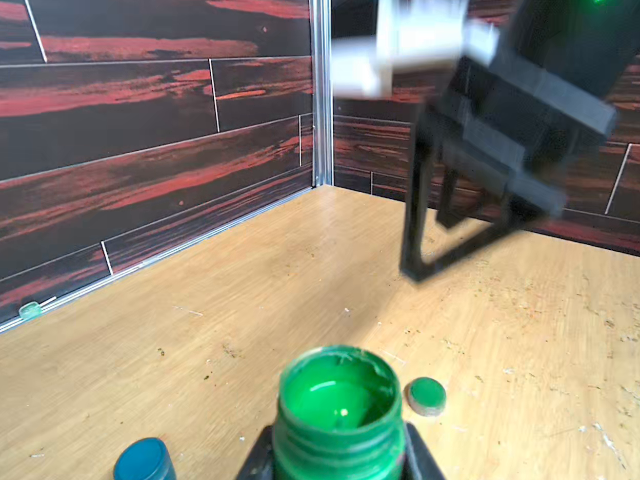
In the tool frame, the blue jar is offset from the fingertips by twelve centimetres left, fourteen centimetres down and eight centimetres forward.
